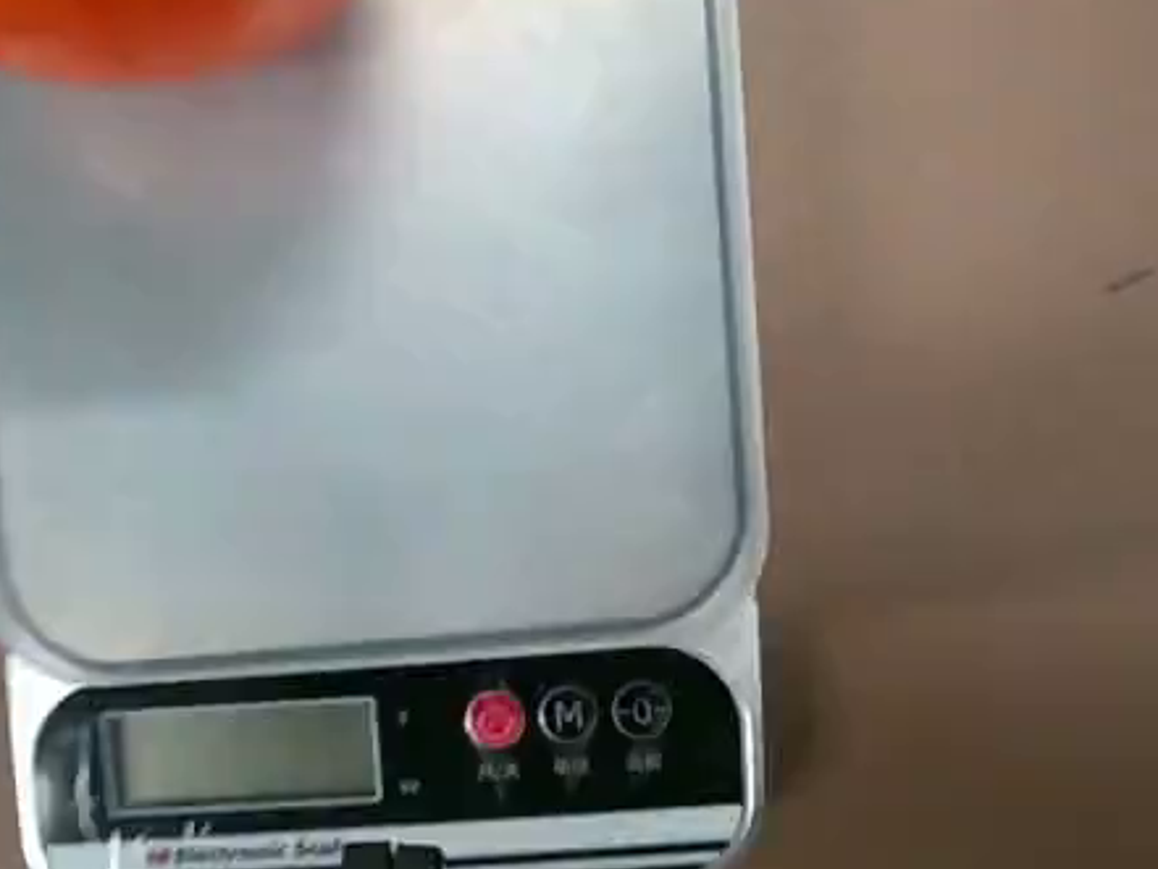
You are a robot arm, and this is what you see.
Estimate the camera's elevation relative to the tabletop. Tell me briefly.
The lens's height over the tabletop is 21.7 cm.
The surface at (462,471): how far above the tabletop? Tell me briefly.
The surface at (462,471) is 3.6 cm above the tabletop.
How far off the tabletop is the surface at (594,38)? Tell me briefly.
The surface at (594,38) is 3.7 cm above the tabletop.
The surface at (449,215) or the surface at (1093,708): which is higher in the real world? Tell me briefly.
The one that's higher is the surface at (449,215).
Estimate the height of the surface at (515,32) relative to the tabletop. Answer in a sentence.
Relative to the tabletop, the height of the surface at (515,32) is 3.7 cm.
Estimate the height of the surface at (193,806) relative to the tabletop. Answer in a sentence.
Relative to the tabletop, the height of the surface at (193,806) is 1.9 cm.
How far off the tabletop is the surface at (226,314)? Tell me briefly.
The surface at (226,314) is 3.6 cm above the tabletop.
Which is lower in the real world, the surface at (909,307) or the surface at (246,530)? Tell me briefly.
The one that's lower is the surface at (909,307).
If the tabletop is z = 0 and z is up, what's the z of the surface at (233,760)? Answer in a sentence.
Measured up from the tabletop, the surface at (233,760) is at 2.0 cm.
